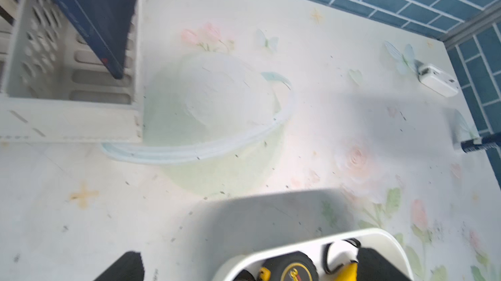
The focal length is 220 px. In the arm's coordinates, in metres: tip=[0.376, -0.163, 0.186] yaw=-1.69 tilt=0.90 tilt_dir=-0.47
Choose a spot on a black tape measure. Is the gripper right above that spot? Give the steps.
Black tape measure: at (288, 277)
Spot straight below the gripper: (183, 231)
Gap right in the image ~ 0.106 m
Gap up in the image ~ -0.044 m
Image right, in the arm's axes = (cos(yaw), sin(yaw)) = (cos(-1.69), sin(-1.69)) = (-0.119, -0.993)
Image up, in the arm's axes = (-sin(yaw), cos(yaw)) = (0.993, -0.119)
Move = gap right * image right + gap up * image up = 0.106 * (-0.119, -0.993) + (-0.044) * (0.993, -0.119) = (-0.056, -0.100) m
New position = tip + move = (0.376, -0.163) + (-0.056, -0.100) = (0.320, -0.263) m
Distance to move = sqrt((-0.056)**2 + (-0.100)**2) = 0.115 m
Lined up (within 0.02 m)? 0.115 >= 0.02, so no
